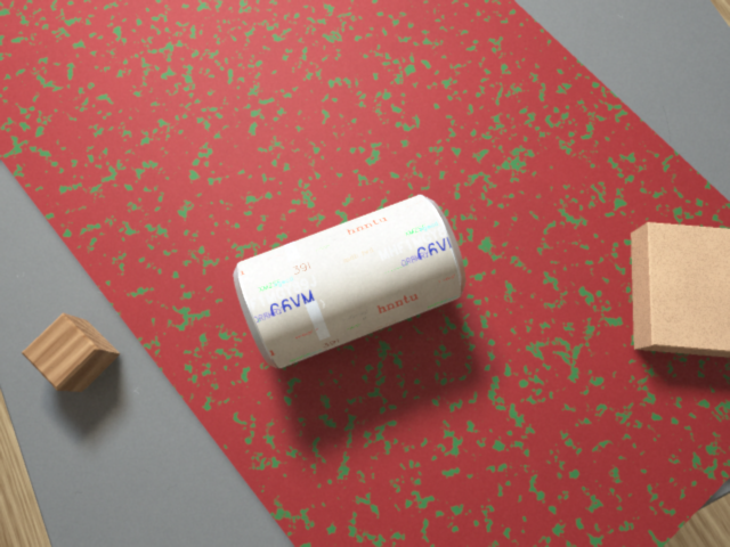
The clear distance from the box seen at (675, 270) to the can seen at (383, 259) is 0.11m.
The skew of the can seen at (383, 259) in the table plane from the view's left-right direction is 22 deg.
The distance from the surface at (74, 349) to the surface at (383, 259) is 0.19m.
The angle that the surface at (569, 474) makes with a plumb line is 90 deg.
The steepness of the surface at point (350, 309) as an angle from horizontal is 39 deg.
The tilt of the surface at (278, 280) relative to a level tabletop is 12 deg.
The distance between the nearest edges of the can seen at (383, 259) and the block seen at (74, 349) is 0.09m.
